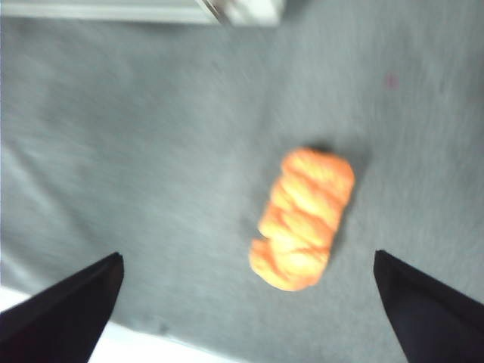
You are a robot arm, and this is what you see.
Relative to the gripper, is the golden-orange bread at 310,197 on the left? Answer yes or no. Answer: No
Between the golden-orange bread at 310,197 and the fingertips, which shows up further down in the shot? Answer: The fingertips
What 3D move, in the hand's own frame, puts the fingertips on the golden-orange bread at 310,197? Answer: 0.044 m to the right / 0.028 m down / 0.122 m forward
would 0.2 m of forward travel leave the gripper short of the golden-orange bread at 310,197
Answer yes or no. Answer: No
